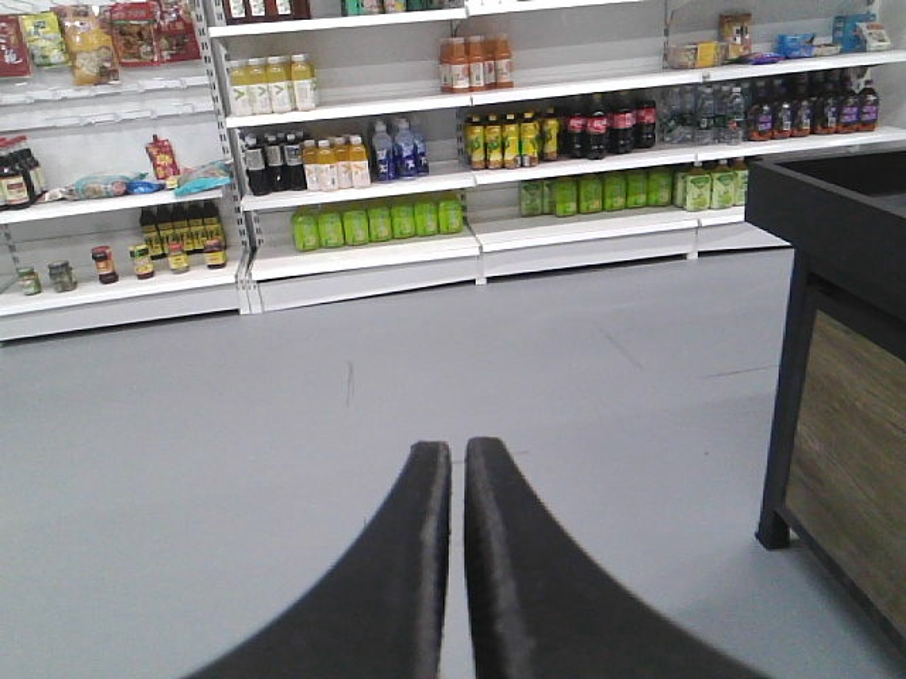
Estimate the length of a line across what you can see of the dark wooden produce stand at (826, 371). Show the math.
Actual span: about 69.2 cm
Edges: (826, 159), (826, 563)
Apparent span = 563 - 159 = 404 px
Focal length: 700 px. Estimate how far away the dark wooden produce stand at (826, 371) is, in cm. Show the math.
Distance from the camera = focal length * actual span / apparent span = 700 * 69.2 / 404 = 119.9 cm
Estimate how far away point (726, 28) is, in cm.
292.6
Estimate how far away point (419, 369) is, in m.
2.22
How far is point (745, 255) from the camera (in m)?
2.93
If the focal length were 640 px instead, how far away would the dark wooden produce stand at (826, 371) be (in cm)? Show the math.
Distance from the camera = focal length * actual span / apparent span = 640 * 69.2 / 404 = 109.6 cm
